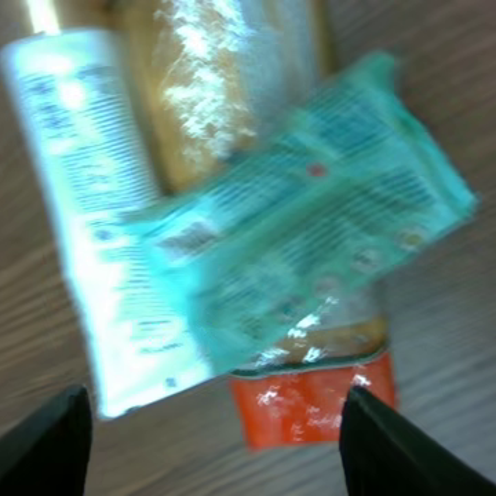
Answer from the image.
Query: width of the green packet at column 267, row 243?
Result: 6.7 cm.
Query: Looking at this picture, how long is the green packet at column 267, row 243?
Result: 12.3 cm.
